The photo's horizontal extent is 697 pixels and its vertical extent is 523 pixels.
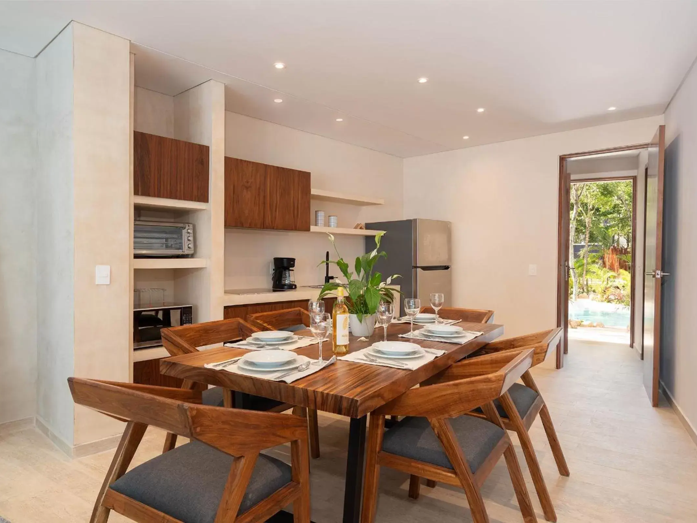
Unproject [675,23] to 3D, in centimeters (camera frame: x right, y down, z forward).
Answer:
(180, -131, 262)

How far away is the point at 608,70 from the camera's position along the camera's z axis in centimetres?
325

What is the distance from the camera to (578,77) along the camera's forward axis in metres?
3.38

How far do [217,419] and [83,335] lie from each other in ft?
6.19

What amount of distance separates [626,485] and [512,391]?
78cm

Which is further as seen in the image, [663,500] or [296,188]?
[296,188]

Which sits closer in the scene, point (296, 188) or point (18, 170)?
point (18, 170)

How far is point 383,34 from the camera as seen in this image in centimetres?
269

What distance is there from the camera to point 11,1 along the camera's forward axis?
2278mm

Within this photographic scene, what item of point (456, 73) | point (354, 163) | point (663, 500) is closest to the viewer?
point (663, 500)

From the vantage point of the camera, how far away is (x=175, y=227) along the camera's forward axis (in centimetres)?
327

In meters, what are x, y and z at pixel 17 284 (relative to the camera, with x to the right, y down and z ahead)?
(-2.16, 0.15, 2.97)

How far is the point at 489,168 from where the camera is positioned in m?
5.39

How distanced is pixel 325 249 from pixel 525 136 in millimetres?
2481

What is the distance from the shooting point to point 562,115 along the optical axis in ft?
14.1

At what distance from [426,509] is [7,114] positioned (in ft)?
11.0

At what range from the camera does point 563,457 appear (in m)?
2.53

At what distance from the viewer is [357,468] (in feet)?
5.26

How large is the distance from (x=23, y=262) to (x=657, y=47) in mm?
4233

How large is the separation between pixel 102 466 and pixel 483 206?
4503 mm

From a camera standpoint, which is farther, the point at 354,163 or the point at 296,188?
the point at 354,163

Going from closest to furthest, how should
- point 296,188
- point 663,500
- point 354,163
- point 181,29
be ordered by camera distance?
point 663,500, point 181,29, point 296,188, point 354,163

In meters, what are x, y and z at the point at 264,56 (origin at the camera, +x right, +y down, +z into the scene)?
(-0.54, -1.32, 2.98)
